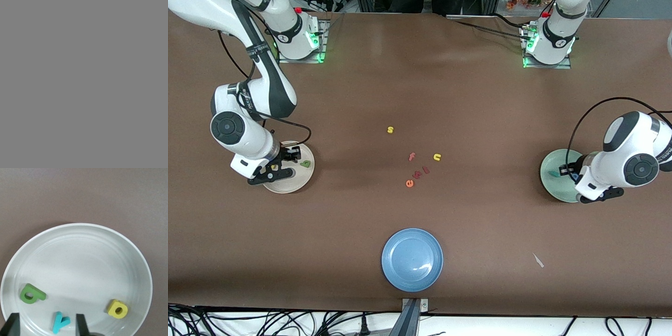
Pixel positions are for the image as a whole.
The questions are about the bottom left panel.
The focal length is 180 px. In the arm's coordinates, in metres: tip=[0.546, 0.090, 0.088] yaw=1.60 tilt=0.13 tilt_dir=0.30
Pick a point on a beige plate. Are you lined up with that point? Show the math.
Beige plate: pixel (96, 252)
Where the gripper would land: (49, 285)
Error right in the picture: about 0.064 m
Error up in the picture: about 0.045 m
Picture right, in the arm's axes = (cos(yaw), sin(yaw)) = (cos(1.60), sin(1.60)) = (-0.029, 1.000)
Picture up, in the arm's axes = (-sin(yaw), cos(yaw)) = (-1.000, -0.029)
Move = error right * picture right + error up * picture up = 0.064 * (-0.029, 1.000) + 0.045 * (-1.000, -0.029) = (-0.047, 0.063) m
New position = tip + move = (0.546, 0.090) + (-0.047, 0.063) = (0.499, 0.153) m
Distance to move = sqrt((-0.047)^2 + 0.063^2) = 0.079 m
Lined up (within 0.02 m)? 0.079 >= 0.02, so no
